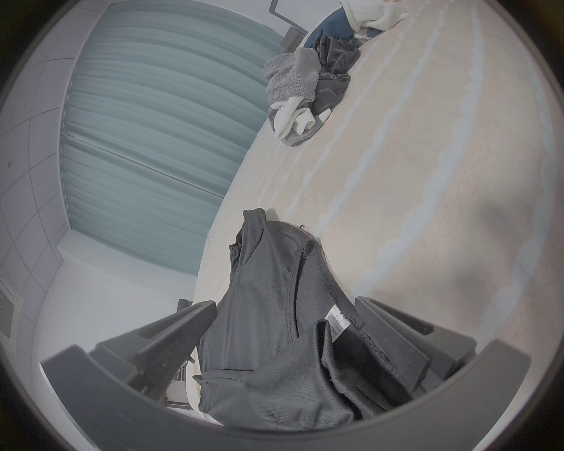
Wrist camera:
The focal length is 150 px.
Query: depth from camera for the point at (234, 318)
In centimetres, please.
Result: The point at (234, 318) sits about 26.1 cm away.
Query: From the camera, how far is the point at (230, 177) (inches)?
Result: 58.8 in from the camera.
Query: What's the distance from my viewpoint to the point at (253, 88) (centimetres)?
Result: About 104.9 cm from the camera.
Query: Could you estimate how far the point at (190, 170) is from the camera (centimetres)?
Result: I'd estimate 135.4 cm.
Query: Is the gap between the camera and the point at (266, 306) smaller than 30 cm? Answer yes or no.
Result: yes
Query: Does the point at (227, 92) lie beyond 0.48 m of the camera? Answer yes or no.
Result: yes
